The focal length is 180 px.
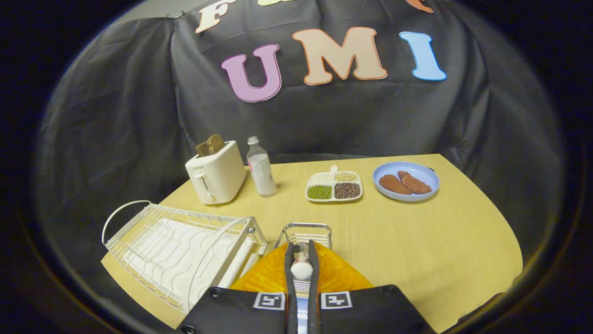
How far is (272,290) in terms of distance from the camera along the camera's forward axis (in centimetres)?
7.1

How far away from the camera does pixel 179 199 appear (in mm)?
606

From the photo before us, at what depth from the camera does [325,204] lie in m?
0.437

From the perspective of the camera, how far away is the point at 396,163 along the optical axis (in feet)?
1.645

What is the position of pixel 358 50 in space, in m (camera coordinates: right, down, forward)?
(0.230, -0.521, 0.519)

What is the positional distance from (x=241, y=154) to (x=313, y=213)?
1.909 feet

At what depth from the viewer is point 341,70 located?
1.901ft

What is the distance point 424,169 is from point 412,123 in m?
0.273

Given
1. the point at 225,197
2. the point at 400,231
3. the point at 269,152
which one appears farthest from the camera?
the point at 269,152

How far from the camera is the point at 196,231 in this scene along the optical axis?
378 millimetres

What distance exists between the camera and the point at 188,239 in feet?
1.147

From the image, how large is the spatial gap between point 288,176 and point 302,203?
0.595ft

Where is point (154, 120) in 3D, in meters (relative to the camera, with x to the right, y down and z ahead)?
(-0.731, -0.284, 0.678)

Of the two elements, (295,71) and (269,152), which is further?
(269,152)

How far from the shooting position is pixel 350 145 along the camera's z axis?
71.3cm

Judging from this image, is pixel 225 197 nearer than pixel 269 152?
Yes

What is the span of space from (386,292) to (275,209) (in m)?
0.416
